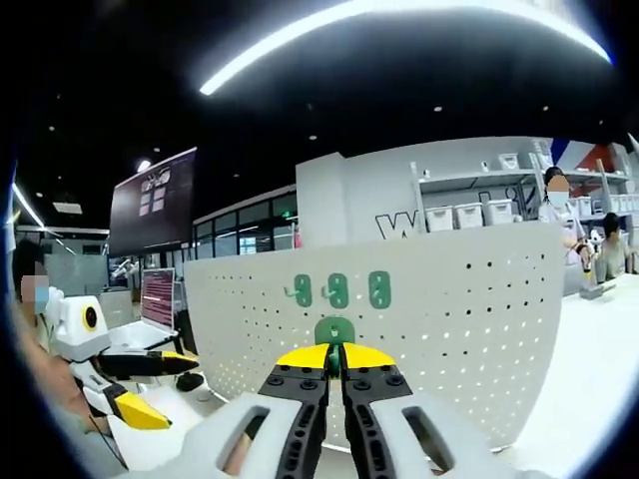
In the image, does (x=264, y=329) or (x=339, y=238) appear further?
(x=339, y=238)

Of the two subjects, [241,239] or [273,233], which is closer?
[273,233]

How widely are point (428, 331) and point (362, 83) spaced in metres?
2.253

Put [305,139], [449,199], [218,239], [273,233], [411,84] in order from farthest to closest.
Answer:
[218,239] > [273,233] > [305,139] > [449,199] > [411,84]

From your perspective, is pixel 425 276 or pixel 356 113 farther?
pixel 356 113

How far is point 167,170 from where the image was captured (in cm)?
56.7

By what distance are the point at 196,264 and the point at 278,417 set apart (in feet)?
1.515

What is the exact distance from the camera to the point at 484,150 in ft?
6.914

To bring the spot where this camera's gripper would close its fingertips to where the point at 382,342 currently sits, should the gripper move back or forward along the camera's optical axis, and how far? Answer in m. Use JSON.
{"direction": "forward", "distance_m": 0.104}

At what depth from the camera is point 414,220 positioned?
2542 millimetres

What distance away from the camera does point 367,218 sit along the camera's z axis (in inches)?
110.68

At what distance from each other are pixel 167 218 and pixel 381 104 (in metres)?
2.344

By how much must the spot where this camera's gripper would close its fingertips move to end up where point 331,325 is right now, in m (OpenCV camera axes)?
(-0.011, -0.008, -0.008)

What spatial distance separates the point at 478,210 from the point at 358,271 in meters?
2.147

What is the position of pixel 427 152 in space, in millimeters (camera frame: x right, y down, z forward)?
(1308, -1278, 2472)

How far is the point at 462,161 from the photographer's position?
7.426ft

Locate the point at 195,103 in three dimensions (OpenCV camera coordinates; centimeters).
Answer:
(-144.6, -151.2, 149.9)

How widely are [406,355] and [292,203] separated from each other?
3.805 metres

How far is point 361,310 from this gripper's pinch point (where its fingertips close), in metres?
0.121

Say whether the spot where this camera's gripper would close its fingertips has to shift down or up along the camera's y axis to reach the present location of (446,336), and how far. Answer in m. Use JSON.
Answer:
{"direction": "down", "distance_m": 0.048}

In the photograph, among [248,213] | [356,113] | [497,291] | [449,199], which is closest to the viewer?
[497,291]

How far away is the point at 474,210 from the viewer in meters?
1.779

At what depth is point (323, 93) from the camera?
1782 mm

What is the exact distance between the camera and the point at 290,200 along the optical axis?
12.578 ft

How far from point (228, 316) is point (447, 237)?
383 millimetres

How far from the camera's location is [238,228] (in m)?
4.443

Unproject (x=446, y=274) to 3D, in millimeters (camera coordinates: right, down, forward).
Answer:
(124, 31, 204)
